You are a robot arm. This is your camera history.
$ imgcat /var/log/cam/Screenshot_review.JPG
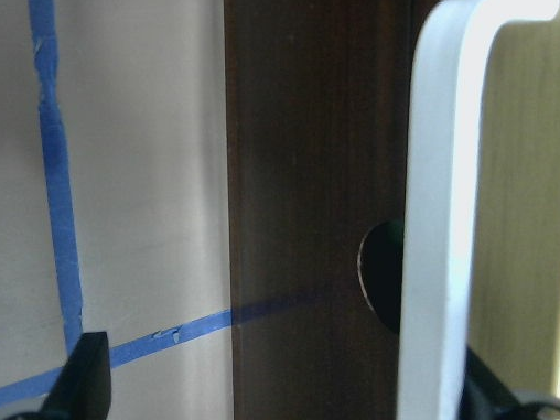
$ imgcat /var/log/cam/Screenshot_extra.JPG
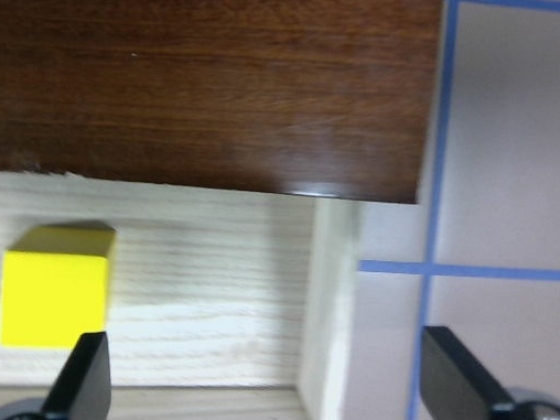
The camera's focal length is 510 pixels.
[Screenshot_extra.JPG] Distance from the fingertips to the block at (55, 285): 13.9 cm.
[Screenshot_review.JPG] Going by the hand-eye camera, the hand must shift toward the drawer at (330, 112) up.
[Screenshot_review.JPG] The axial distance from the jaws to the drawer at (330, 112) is 3.6 cm.
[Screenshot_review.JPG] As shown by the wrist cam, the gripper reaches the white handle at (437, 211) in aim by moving up.
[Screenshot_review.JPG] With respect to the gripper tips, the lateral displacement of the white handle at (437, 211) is 3.7 cm to the right.
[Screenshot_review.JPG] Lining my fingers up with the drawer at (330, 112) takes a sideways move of 2.8 cm to the right.
